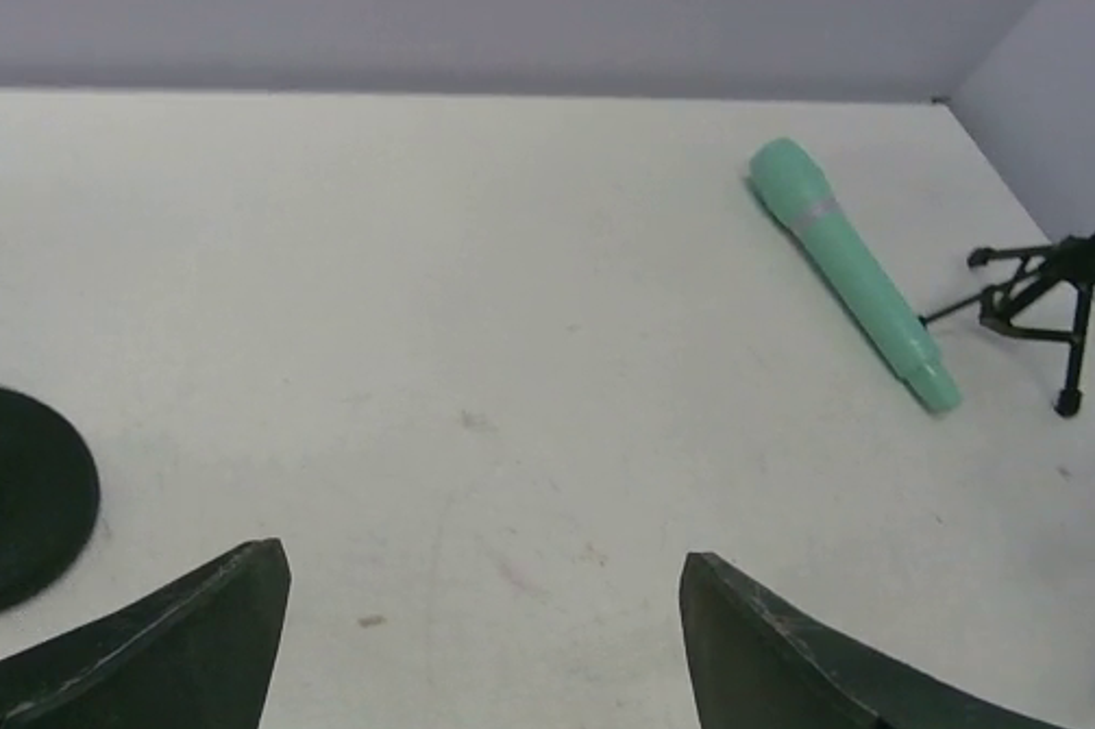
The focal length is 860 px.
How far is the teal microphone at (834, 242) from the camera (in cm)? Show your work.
Real span ≈ 23.6 cm
Endpoints: (762, 147), (957, 406)
Span in pixels = √((957 − 762)² + (406 − 147)²) = 324 px
Distance from the camera = focal length × real span / span in pixels = 860 × 23.6 / 324 = 62.6 cm
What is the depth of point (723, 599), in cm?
12.3
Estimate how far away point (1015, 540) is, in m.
0.570
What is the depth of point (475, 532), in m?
0.443
